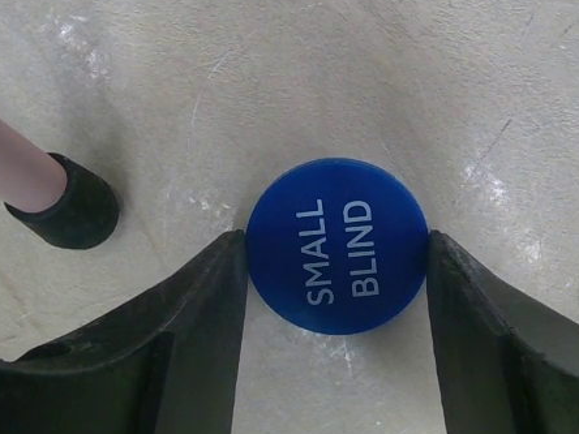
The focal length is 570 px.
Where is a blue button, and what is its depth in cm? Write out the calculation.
Pixel: (338, 228)
Opposite edges: (337, 159), (337, 334)
Size in the image = 334 - 159 = 175 px
Real size: about 4.5 cm
Depth = focal length * real size / size in the image = 570 * 4.5 / 175 = 14.7 cm
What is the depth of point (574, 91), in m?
0.141
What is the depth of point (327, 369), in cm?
16.1
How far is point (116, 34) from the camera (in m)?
0.141
